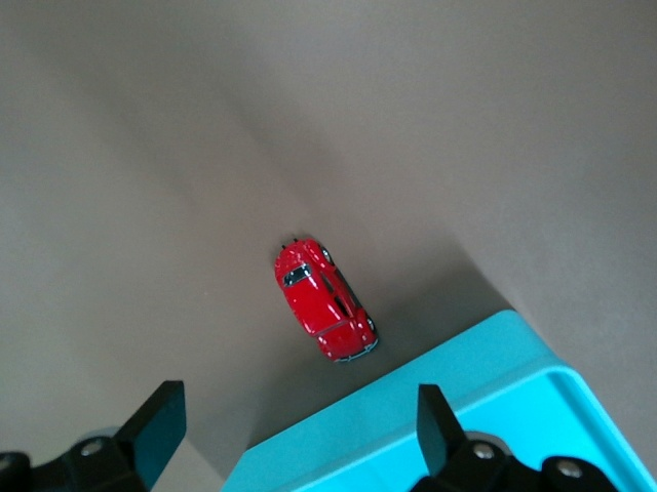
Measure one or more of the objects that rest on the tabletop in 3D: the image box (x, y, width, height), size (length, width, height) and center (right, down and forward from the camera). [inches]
red toy car: [274, 238, 104, 124], [4.1, 1.8, 0.6], [-0.1, 1.7, 12.3] in

